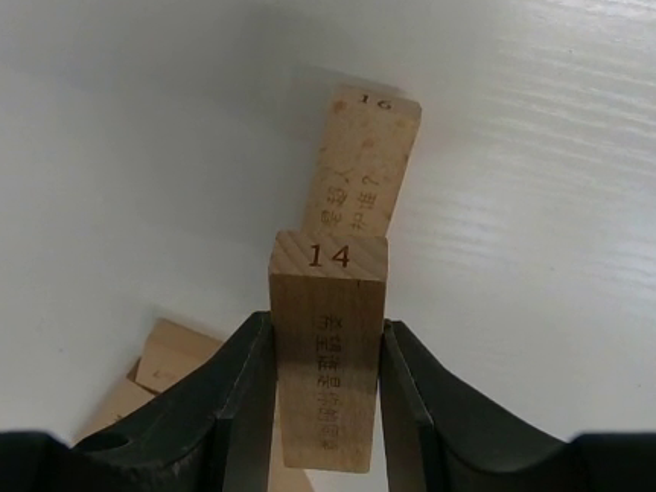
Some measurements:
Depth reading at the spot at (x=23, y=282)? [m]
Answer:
0.242 m
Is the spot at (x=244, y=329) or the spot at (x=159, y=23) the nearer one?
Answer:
the spot at (x=244, y=329)
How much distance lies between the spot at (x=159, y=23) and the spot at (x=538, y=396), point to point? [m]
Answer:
0.184 m
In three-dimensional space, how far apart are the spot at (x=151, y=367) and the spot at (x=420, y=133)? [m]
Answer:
0.137 m
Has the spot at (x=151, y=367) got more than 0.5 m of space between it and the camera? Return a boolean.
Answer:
false
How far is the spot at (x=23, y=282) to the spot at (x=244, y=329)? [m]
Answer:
0.153 m
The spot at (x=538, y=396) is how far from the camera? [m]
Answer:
0.222 m
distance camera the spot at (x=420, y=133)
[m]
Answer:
0.183 m
